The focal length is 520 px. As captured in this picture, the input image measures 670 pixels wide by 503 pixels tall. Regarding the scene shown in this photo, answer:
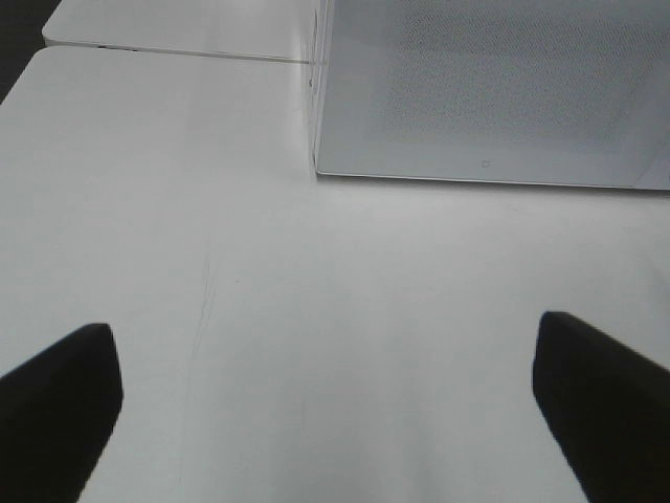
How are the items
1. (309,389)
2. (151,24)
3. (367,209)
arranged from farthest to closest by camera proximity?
(151,24) > (367,209) > (309,389)

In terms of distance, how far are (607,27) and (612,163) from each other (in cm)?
16.0

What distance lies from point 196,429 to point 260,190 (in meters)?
0.24

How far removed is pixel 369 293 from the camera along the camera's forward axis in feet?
1.47

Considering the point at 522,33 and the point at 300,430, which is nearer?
the point at 300,430

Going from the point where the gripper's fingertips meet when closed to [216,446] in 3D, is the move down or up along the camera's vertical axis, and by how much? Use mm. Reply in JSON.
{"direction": "down", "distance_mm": 114}

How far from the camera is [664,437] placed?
80mm

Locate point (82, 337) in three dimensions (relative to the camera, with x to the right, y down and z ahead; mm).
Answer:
(-51, 22, 106)

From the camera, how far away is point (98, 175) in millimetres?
519

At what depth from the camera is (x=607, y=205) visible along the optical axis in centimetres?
55.4

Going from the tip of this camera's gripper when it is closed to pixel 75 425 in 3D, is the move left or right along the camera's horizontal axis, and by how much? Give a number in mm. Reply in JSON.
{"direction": "left", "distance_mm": 50}

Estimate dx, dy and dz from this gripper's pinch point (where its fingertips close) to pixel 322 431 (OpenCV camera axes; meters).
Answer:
(-0.007, 0.110, 0.241)

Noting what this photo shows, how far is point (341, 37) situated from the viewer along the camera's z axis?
41.7 cm

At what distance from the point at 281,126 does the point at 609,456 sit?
542 mm

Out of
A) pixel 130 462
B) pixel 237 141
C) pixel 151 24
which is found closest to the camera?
pixel 130 462

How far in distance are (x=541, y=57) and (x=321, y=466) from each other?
36.5 centimetres

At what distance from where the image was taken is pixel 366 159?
514 mm

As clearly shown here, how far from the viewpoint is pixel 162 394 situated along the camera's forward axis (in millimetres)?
370

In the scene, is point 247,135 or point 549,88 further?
point 247,135

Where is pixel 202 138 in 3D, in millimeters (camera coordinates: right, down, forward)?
(-144, -99, 574)

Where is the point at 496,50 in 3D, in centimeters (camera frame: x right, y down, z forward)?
(13.6, -14.7, 43.2)

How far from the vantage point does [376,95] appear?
0.46 m

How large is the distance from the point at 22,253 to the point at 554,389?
1.494ft

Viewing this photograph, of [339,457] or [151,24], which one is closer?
[339,457]

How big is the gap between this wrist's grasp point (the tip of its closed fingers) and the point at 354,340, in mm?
300

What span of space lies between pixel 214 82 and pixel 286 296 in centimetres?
34.1

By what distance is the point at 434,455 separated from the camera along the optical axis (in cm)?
35.8
